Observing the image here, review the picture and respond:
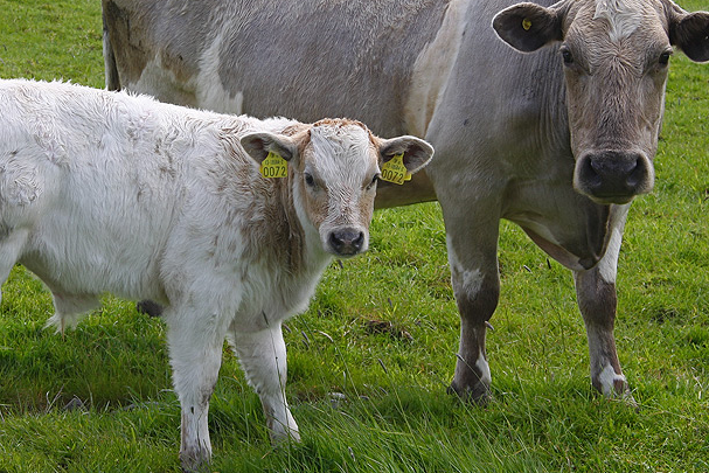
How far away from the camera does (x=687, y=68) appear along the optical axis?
1373 cm

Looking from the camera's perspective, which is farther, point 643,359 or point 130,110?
point 643,359

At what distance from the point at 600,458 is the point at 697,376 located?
138cm

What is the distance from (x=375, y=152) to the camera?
4.69 meters

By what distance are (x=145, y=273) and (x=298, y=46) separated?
8.09ft

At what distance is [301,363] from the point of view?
235 inches

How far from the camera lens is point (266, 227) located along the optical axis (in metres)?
4.81

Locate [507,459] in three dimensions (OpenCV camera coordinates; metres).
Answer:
(0.67, 0.98, 4.21)

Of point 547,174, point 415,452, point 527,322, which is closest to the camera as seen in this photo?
point 415,452

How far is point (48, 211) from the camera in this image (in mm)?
4535

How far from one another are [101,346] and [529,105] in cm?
318

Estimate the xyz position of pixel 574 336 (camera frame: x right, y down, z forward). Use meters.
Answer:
(1.52, 0.69, 6.57)

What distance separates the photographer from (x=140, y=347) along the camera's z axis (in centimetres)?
625

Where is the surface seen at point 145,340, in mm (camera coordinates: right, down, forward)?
(-1416, 701, 6341)

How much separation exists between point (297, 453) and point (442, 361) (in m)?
1.97

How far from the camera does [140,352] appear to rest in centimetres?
618

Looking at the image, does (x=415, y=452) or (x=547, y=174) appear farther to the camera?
(x=547, y=174)

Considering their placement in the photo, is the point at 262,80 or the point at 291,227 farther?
the point at 262,80

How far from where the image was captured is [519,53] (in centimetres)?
545

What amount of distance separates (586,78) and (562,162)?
2.07 ft

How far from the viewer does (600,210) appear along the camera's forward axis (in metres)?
5.35

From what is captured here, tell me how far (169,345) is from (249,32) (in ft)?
9.92

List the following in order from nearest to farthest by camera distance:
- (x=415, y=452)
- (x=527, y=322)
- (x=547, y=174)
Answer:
(x=415, y=452)
(x=547, y=174)
(x=527, y=322)
